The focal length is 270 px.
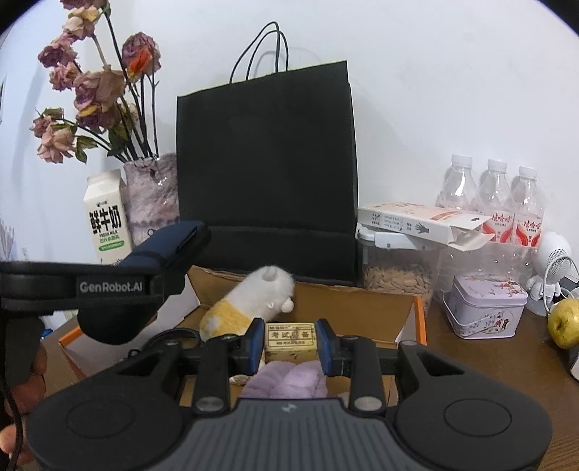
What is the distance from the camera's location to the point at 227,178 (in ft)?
1.096

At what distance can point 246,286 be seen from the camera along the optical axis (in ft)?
0.932

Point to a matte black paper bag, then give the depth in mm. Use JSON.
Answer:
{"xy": [264, 174], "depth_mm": 315}

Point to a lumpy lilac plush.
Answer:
(290, 380)

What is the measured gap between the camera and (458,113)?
11.83 inches

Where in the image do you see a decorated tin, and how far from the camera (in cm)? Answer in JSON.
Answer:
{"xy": [485, 308], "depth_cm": 26.3}

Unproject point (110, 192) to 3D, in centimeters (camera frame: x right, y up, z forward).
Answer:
(-29.8, 11.5, 36.4)

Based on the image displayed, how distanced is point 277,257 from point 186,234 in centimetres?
15.4

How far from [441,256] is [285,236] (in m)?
0.197

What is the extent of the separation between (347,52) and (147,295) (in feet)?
1.383

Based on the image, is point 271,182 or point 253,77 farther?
point 253,77

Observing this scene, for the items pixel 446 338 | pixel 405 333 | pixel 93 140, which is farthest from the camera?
pixel 93 140

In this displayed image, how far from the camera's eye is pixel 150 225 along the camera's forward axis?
380 mm

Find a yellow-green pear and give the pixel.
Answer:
[563, 326]

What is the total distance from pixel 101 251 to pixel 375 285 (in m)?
0.442

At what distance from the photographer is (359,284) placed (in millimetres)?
338

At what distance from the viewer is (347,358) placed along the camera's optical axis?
0.094 metres

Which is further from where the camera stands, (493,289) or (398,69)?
(398,69)

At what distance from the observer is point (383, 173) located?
1.233 ft

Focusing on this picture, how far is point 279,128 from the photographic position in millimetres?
287

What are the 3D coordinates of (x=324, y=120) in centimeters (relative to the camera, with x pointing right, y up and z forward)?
(3.7, 15.4, 26.3)
